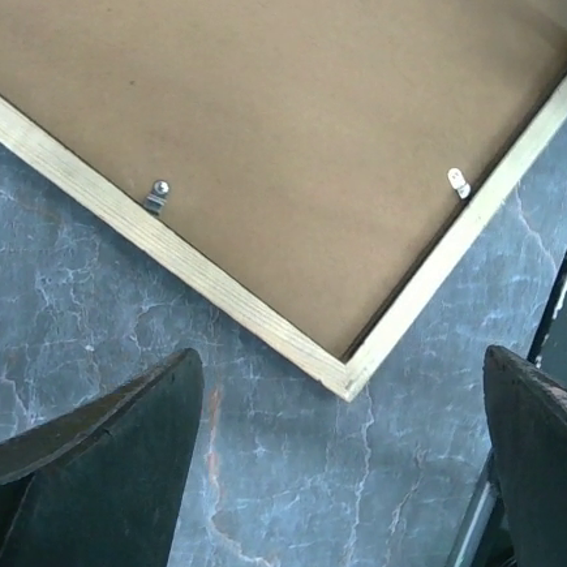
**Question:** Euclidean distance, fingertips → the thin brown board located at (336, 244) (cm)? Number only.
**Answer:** 14.5

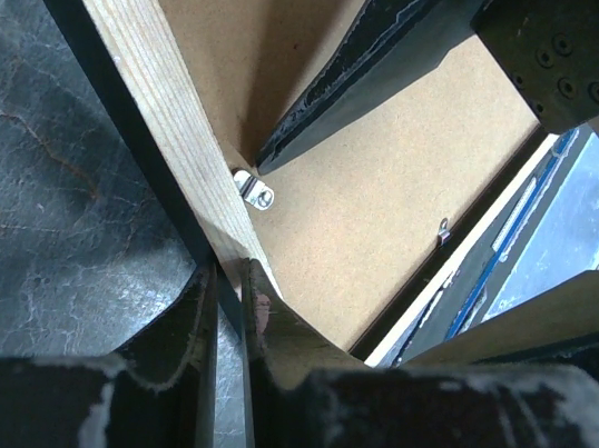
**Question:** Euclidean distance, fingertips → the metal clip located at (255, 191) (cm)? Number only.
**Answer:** 2.6

